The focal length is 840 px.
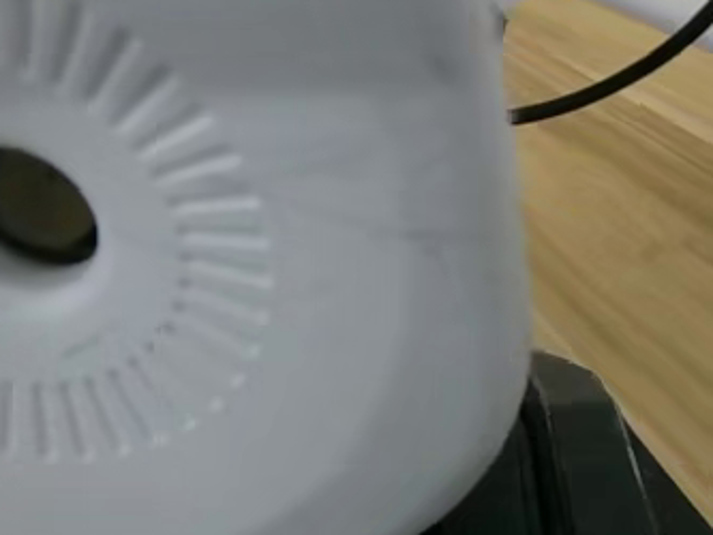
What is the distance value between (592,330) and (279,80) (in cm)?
37.9

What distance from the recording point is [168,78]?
54mm

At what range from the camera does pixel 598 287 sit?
1.395ft

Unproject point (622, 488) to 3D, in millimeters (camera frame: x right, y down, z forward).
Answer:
(21, 18, 64)

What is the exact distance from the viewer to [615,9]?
60.4 centimetres

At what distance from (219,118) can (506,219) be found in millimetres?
20

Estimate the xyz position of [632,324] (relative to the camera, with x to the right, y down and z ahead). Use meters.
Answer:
(0.135, 0.028, 0.399)

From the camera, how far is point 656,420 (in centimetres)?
35.9

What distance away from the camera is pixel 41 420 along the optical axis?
6.0cm

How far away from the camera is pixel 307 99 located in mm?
52

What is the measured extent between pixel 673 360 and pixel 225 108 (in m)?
0.360

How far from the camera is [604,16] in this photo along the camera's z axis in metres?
0.599

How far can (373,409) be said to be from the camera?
56mm

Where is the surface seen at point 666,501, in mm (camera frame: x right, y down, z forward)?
(25, 19, 65)

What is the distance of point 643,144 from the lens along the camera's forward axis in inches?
18.82

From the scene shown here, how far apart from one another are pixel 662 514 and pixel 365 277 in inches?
1.25

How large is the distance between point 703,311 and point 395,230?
1.205 ft
